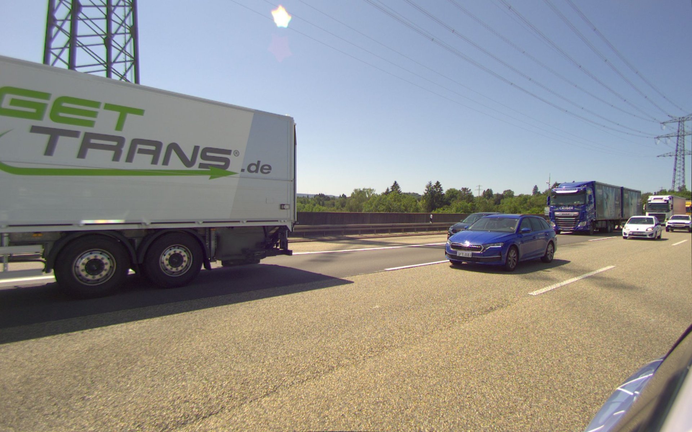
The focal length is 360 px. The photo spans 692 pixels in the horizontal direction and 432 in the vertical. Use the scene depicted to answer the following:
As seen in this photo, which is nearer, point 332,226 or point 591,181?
point 332,226

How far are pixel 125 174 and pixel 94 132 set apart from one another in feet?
2.56

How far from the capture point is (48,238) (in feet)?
19.4

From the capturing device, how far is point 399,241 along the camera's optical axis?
59.7ft

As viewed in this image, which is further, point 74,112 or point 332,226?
point 332,226

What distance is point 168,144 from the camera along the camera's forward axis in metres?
6.72

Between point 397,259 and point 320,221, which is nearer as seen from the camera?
point 397,259

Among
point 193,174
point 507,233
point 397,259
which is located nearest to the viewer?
point 193,174

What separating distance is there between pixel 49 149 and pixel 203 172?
240cm

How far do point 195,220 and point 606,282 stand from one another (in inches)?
343

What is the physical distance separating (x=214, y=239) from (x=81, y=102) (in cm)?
335

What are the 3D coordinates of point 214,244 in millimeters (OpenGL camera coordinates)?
(-2758, -686, -7773)

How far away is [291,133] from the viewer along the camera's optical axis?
8.15 meters

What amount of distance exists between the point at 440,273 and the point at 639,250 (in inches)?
462

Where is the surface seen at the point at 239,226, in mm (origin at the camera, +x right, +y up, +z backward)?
(-2366, -340, -8287)

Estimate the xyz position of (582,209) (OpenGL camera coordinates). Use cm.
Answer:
(1733, 15, -2576)

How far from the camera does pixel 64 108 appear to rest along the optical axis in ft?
18.7

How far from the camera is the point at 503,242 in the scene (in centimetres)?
919

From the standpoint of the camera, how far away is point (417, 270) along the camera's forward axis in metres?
9.17

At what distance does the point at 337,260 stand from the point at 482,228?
4311mm

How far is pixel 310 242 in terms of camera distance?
1732 centimetres

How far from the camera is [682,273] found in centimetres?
893

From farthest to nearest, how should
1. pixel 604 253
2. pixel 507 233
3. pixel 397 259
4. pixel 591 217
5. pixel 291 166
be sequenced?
pixel 591 217 → pixel 604 253 → pixel 397 259 → pixel 507 233 → pixel 291 166
